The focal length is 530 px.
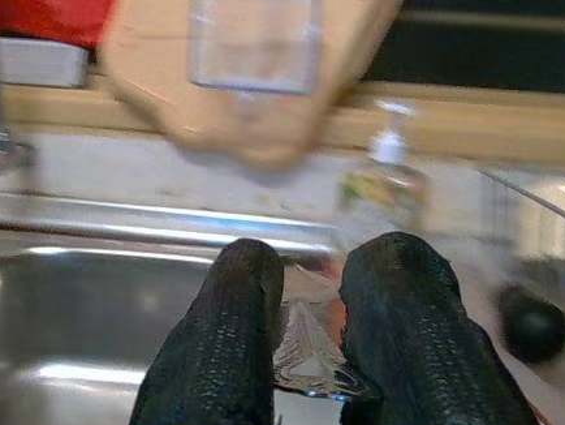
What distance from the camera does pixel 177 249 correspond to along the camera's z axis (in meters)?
0.565

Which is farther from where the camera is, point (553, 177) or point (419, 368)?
point (553, 177)

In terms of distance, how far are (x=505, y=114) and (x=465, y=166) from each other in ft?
0.263

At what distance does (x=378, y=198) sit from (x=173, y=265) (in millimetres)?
221

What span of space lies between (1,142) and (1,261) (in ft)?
0.437

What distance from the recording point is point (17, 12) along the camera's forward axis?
602mm

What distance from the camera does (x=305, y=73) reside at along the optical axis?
528 mm

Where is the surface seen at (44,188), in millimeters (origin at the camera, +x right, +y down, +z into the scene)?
(-290, -29, 632)

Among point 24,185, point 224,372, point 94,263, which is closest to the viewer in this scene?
point 224,372

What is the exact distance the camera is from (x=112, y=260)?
54.9 cm

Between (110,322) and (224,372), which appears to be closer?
(224,372)

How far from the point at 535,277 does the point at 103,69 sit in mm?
500

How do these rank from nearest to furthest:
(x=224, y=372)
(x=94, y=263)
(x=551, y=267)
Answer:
(x=224, y=372)
(x=551, y=267)
(x=94, y=263)

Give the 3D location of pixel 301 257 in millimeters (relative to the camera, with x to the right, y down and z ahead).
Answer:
(20, 49, 574)

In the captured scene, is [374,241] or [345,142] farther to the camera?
[345,142]

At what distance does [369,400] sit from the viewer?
0.071 metres

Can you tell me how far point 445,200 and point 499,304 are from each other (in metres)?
0.205

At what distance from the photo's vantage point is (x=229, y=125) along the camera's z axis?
573mm

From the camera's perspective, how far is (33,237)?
57.5 centimetres

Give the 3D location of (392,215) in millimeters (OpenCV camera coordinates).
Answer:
(97, 3, 468)

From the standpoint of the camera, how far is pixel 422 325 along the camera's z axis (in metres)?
0.067

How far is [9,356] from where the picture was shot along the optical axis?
1.798 ft

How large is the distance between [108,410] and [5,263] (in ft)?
0.604
